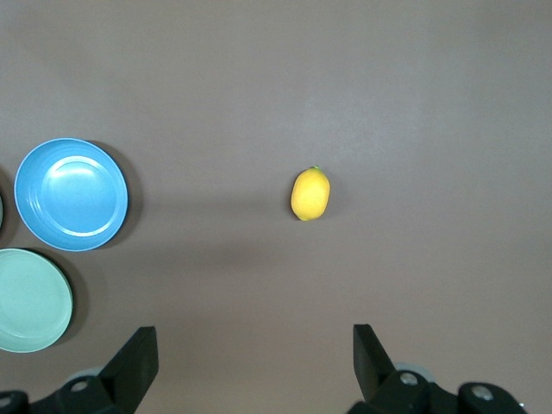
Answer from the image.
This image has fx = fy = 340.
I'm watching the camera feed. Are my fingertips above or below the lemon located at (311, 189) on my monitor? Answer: The fingertips appear below the lemon located at (311, 189) in the photo.
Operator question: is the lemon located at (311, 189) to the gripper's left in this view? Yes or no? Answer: No
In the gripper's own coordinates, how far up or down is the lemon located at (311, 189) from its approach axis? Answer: Move the gripper 1.9 in up.
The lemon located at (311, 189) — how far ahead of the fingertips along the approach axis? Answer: Still 14.5 in.
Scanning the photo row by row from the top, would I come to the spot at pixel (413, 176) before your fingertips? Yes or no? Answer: Yes.
